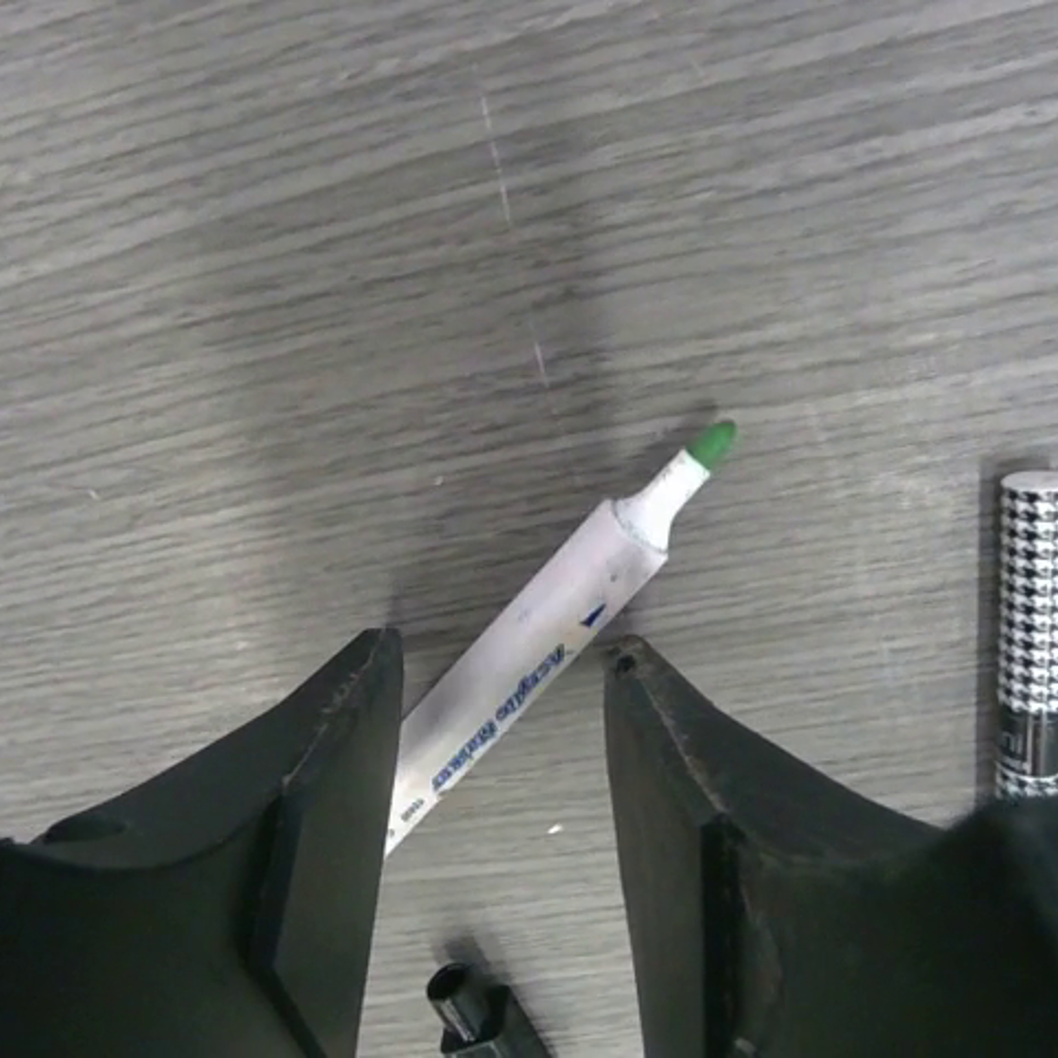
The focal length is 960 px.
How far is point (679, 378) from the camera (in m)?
0.138
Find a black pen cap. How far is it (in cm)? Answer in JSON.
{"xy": [474, 1017], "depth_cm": 16.9}
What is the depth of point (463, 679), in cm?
14.6
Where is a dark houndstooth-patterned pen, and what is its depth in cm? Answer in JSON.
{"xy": [1037, 629], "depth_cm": 13.7}
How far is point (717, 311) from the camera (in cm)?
13.4
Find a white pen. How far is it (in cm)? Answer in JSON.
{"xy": [565, 629], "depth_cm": 14.1}
